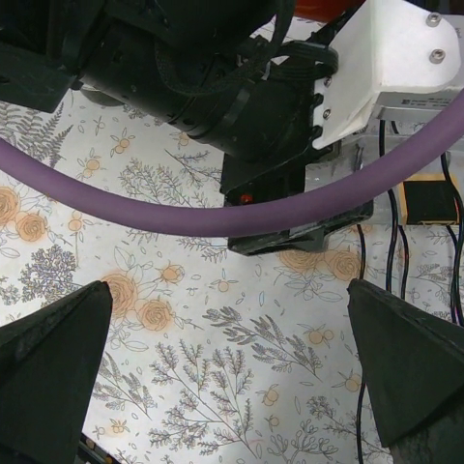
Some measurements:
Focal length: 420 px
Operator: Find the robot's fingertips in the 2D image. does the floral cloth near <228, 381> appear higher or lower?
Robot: lower
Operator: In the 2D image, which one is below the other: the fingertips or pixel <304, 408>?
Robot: pixel <304, 408>
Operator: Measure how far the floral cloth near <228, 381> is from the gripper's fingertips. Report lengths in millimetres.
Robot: 226 millimetres
